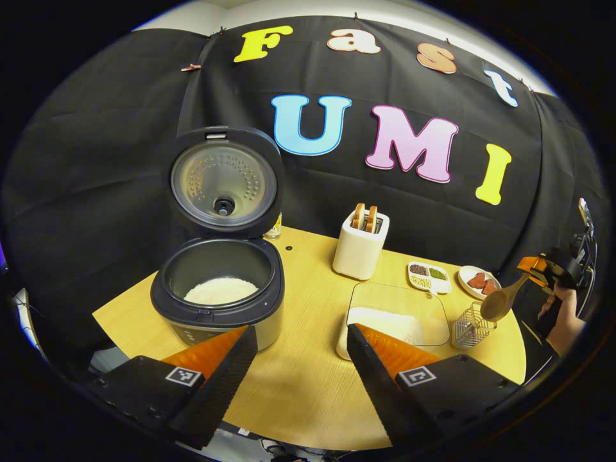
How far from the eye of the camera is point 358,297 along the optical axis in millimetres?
489

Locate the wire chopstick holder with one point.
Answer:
[471, 325]

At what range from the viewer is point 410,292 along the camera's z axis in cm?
50.8

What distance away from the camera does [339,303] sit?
0.47m

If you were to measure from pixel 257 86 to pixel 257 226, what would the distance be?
77.8 centimetres

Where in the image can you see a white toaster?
[361, 243]

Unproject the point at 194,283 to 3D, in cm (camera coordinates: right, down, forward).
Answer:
(-23.9, 12.5, 37.1)

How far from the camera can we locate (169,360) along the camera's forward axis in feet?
0.23

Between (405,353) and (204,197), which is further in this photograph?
(204,197)

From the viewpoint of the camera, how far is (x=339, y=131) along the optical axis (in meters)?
0.69

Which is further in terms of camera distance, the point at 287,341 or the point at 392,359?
the point at 287,341

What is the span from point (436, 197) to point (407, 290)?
1.426ft

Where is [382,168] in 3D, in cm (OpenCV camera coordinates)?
(28.0, -26.5, 69.9)

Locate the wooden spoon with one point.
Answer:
[501,301]

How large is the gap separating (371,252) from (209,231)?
0.39 m

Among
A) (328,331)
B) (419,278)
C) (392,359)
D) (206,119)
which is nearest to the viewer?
(392,359)

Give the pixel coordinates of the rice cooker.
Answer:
(219, 301)

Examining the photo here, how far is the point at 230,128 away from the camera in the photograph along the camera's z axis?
0.26 meters

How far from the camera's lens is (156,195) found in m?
0.75

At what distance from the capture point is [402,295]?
0.50 meters

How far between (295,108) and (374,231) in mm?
623
